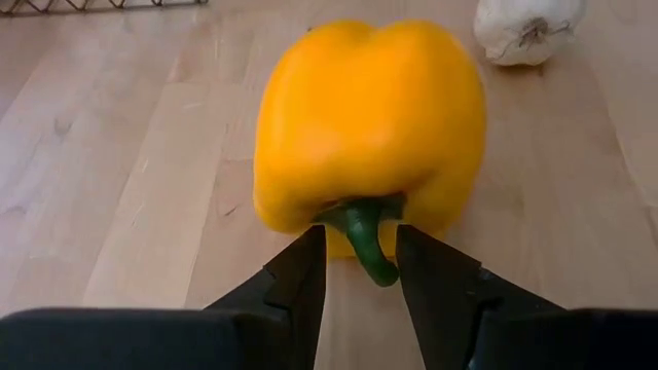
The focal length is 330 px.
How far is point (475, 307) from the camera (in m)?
0.059
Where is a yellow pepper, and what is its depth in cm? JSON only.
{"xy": [371, 130], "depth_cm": 8.1}
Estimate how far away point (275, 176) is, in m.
0.092
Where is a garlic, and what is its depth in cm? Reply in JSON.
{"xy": [521, 27], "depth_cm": 15.4}
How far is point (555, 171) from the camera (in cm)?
14.6
